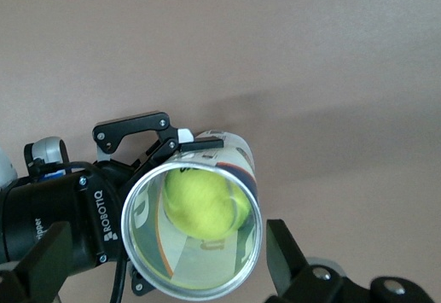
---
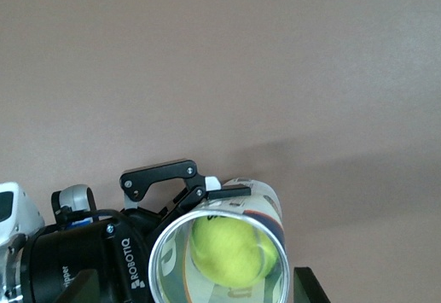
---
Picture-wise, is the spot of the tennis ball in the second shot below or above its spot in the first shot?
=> below
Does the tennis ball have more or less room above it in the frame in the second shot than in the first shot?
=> more
